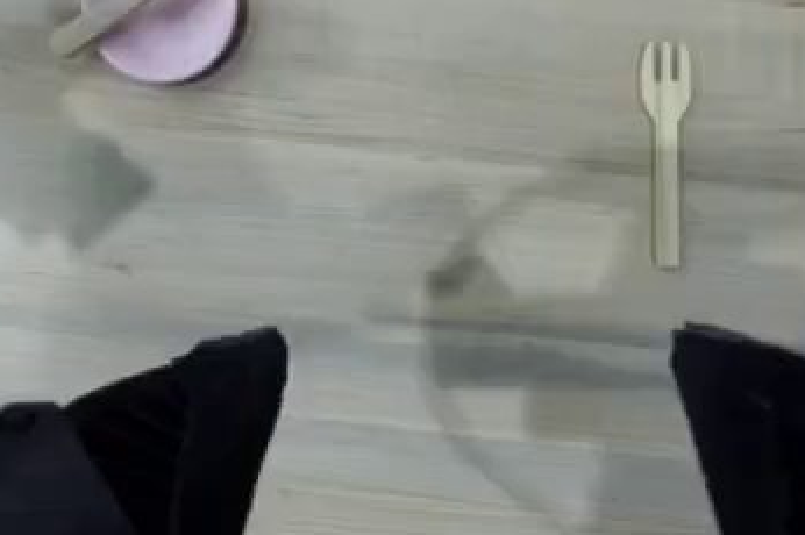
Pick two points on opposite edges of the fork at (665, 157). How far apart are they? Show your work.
Physical size ≈ 11.4 cm
Edges: (665, 43), (665, 268)
Size in the image = 268 − 43 = 225 px
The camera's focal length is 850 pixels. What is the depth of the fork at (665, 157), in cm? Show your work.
Distance from the camera = focal length × physical size / size in the image = 850 × 11.4 / 225 = 43.1 cm
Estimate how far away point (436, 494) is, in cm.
45.8
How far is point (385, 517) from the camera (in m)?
0.460
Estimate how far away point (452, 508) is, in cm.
45.8
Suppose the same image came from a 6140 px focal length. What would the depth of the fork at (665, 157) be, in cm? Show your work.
Distance from the camera = focal length × physical size / size in the image = 6140 × 11.4 / 225 = 311.1 cm
